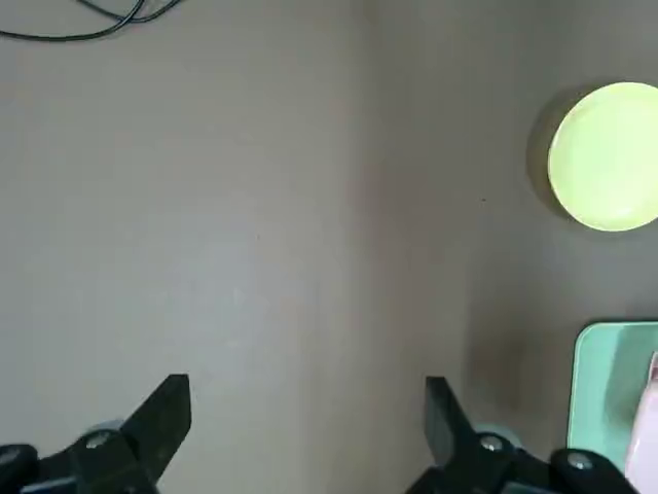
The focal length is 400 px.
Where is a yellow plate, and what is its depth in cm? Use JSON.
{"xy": [604, 146], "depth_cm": 51.6}
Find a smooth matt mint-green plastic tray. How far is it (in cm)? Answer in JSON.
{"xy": [613, 350], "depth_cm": 55.7}
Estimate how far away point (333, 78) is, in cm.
50.3
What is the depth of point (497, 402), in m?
0.57
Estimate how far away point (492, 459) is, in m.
0.09
